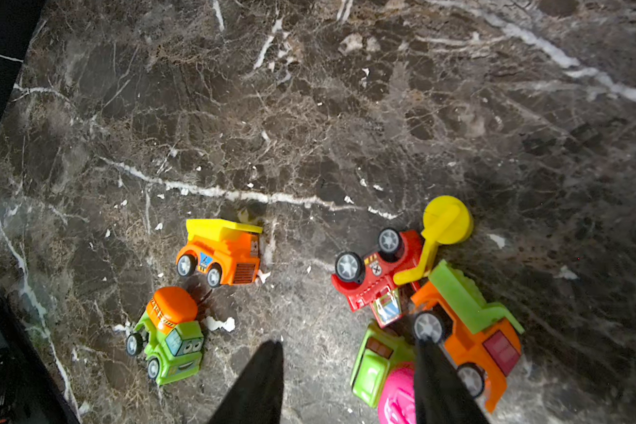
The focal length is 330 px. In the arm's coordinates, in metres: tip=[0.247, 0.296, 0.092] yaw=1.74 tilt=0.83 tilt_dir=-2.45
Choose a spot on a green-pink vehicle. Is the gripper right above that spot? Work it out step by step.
Green-pink vehicle: at (378, 371)
Where the gripper would land: (409, 315)
Error right in the picture ≈ -0.010 m
Error up in the picture ≈ -0.020 m
Picture right, in the arm's axes = (cos(yaw), sin(yaw)) = (cos(1.74), sin(1.74)) = (-0.168, 0.986)
Picture up, in the arm's axes = (-sin(yaw), cos(yaw)) = (-0.986, -0.168)
Move = error right · picture right + error up · picture up = -0.010 · (-0.168, 0.986) + (-0.020) · (-0.986, -0.168) = (0.021, -0.007) m
Target = tip + move = (0.247, 0.296) + (0.021, -0.007) = (0.268, 0.289) m
Distance to move = √(0.021² + (-0.007)²) = 0.022 m
Lined up (within 0.02 m)? 0.022 ≥ 0.02, so no
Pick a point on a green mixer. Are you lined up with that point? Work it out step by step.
Green mixer: at (172, 338)
Where the gripper would land: (409, 315)
Error right in the picture ≈ -0.149 m
Error up in the picture ≈ -0.024 m
Picture right, in the arm's axes = (cos(yaw), sin(yaw)) = (cos(1.74), sin(1.74)) = (-0.168, 0.986)
Picture up, in the arm's axes = (-sin(yaw), cos(yaw)) = (-0.986, -0.168)
Move = error right · picture right + error up · picture up = -0.149 · (-0.168, 0.986) + (-0.024) · (-0.986, -0.168) = (0.049, -0.143) m
Target = tip + move = (0.247, 0.296) + (0.049, -0.143) = (0.296, 0.153) m
Distance to move = √(0.049² + (-0.143)²) = 0.151 m
Lined up (within 0.02 m)? 0.151 ≥ 0.02, so no
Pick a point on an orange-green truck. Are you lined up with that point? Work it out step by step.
Orange-green truck: at (472, 321)
Where the gripper would land: (409, 315)
Error right in the picture ≈ 0.028 m
Error up in the picture ≈ 0.001 m
Picture right, in the arm's axes = (cos(yaw), sin(yaw)) = (cos(1.74), sin(1.74)) = (-0.168, 0.986)
Picture up, in the arm's axes = (-sin(yaw), cos(yaw)) = (-0.986, -0.168)
Move = error right · picture right + error up · picture up = 0.028 · (-0.168, 0.986) + 0.001 · (-0.986, -0.168) = (-0.006, 0.027) m
Target = tip + move = (0.247, 0.296) + (-0.006, 0.027) = (0.241, 0.323) m
Distance to move = √((-0.006)² + 0.027²) = 0.028 m
Lined up (within 0.02 m)? 0.028 ≥ 0.02, so no
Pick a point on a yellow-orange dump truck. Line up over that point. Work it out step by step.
Yellow-orange dump truck: at (222, 253)
Where the gripper would land: (409, 315)
Error right in the picture ≈ -0.109 m
Error up in the picture ≈ 0.025 m
Picture right, in the arm's axes = (cos(yaw), sin(yaw)) = (cos(1.74), sin(1.74)) = (-0.168, 0.986)
Picture up, in the arm's axes = (-sin(yaw), cos(yaw)) = (-0.986, -0.168)
Move = error right · picture right + error up · picture up = -0.109 · (-0.168, 0.986) + 0.025 · (-0.986, -0.168) = (-0.006, -0.112) m
Target = tip + move = (0.247, 0.296) + (-0.006, -0.112) = (0.241, 0.184) m
Distance to move = √((-0.006)² + (-0.112)²) = 0.112 m
Lined up before the move (within 0.02 m)? 0.112 ≥ 0.02, so no
